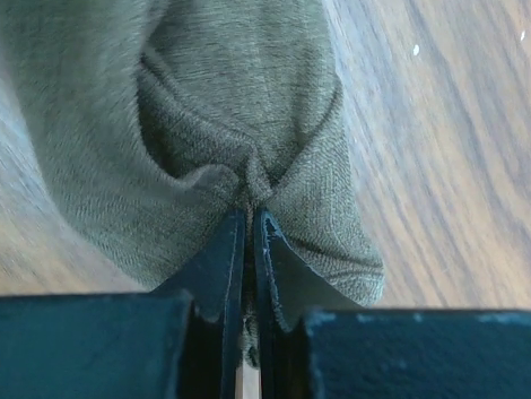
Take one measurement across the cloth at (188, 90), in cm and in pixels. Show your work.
Physical span ≈ 9.2 cm
Edges: (28, 128), (333, 57)
Span in the image = √((333 − 28)² + (128 − 57)²) = 313 px
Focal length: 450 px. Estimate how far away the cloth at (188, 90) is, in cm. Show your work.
Depth = focal length × physical span / span in the image = 450 × 9.2 / 313 = 13.2 cm
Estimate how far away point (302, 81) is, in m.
0.14
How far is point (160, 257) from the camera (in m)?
0.14
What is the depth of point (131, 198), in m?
0.13
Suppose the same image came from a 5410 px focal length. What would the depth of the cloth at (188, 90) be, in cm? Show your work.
Depth = focal length × physical span / span in the image = 5410 × 9.2 / 313 = 159.0 cm
